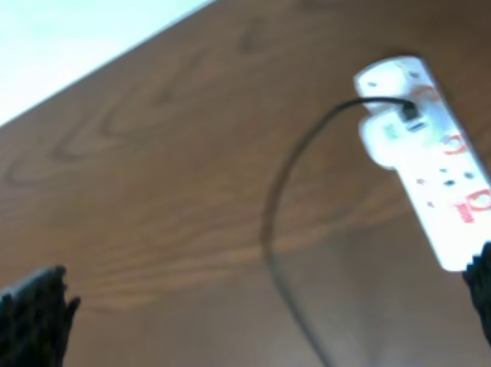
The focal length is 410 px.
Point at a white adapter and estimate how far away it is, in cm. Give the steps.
Position in the image: (418, 146)
Opposite edges: (400, 179), (467, 140)
Size in the image = √((467 - 400)² + (179 - 140)²) = 78 px
Physical size ≈ 6.8 cm
Depth = focal length × physical size / size in the image = 410 × 6.8 / 78 = 35.7 cm
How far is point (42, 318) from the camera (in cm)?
8.4
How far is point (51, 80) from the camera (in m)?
0.630
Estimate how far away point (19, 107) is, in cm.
67.0
